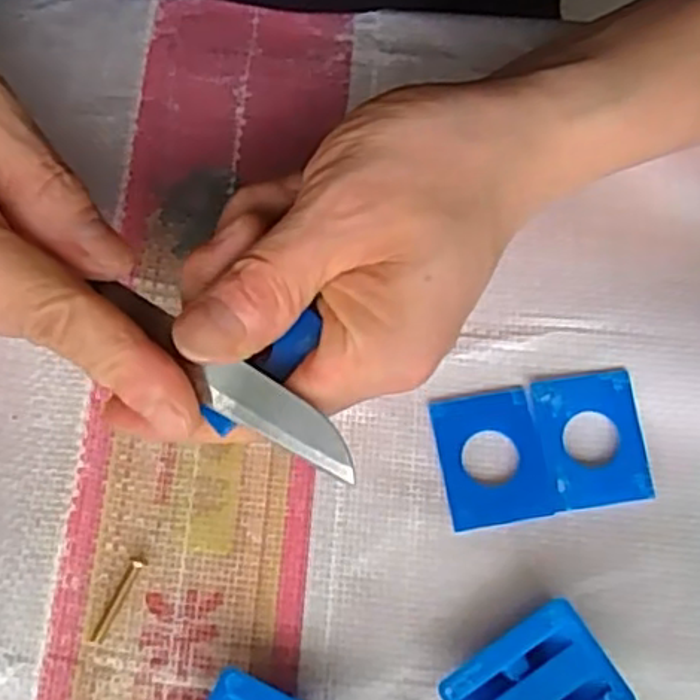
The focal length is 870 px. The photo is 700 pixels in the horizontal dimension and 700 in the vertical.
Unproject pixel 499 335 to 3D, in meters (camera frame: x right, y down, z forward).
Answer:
(0.049, -0.005, 0.287)

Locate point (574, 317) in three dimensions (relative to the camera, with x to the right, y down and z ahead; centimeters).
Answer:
(7.4, -1.1, 28.7)

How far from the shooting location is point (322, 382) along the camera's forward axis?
0.228 m

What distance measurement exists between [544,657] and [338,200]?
5.55 inches

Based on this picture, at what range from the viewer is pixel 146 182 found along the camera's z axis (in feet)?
0.995

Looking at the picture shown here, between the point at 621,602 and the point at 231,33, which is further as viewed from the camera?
the point at 231,33

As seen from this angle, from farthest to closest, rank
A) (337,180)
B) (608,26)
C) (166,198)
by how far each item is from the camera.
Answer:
(166,198) > (608,26) > (337,180)

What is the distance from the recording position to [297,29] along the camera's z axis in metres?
0.322

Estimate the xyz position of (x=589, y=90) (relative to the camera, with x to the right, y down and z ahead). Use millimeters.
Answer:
(66, -72, 239)

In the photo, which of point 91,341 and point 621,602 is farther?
point 621,602

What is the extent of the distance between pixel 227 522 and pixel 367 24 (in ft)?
0.614

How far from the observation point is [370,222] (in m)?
0.217

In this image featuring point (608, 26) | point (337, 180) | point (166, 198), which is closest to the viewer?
point (337, 180)

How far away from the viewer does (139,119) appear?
12.15 inches

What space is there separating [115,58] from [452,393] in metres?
0.173

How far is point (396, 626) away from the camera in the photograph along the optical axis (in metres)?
0.264

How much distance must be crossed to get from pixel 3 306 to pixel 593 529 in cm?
18.2

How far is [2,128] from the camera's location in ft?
0.743

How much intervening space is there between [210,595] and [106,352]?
0.086 meters

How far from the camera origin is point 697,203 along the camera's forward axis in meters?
0.302

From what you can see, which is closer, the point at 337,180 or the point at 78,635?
the point at 337,180

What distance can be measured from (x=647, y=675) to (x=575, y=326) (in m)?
0.107

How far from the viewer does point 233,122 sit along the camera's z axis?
1.014 ft
